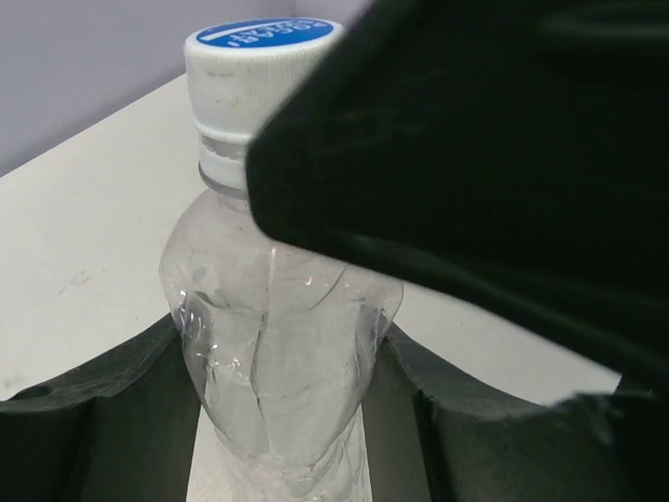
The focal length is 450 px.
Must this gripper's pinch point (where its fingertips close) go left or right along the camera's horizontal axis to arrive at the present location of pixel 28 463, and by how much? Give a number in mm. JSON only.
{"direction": "left", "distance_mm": 20}

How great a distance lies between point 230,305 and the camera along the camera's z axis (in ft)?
0.307

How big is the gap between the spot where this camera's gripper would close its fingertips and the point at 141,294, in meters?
0.379

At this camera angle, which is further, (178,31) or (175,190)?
(178,31)

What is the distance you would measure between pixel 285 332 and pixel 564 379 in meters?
0.457

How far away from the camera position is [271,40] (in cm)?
7.2

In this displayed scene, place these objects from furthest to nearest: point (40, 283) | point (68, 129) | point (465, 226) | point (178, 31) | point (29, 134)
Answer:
1. point (178, 31)
2. point (68, 129)
3. point (29, 134)
4. point (40, 283)
5. point (465, 226)

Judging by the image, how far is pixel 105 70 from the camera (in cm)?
59.2

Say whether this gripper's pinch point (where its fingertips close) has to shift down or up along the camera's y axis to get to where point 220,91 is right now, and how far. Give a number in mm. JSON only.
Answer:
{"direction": "up", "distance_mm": 44}

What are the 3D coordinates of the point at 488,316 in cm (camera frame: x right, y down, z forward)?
(16.4, 7.0, 49.9)

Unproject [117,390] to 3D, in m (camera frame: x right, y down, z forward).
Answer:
(-0.036, 0.023, 0.073)

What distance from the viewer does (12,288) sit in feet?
1.517

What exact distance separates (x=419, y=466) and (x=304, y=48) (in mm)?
67

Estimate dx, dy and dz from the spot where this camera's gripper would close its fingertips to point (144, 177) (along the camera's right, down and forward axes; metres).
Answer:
(-0.229, -0.114, 0.419)

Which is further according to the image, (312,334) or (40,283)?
(40,283)

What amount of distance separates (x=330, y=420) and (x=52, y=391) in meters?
0.059

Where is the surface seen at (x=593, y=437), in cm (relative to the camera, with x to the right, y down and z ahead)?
(2.0, 1.4, 3.6)

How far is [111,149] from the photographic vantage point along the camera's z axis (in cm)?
59.1

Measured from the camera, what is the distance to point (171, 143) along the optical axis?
606 millimetres

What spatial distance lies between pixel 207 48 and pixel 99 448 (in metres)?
0.063

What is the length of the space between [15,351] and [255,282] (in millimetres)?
461

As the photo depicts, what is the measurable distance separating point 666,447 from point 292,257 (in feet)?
0.215

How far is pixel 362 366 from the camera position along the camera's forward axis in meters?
0.104

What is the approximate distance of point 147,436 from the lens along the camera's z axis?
84mm

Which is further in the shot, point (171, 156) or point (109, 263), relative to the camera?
point (171, 156)

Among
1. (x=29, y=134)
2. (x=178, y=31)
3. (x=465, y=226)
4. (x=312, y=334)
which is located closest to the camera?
(x=465, y=226)

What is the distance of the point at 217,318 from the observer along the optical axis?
0.096 m
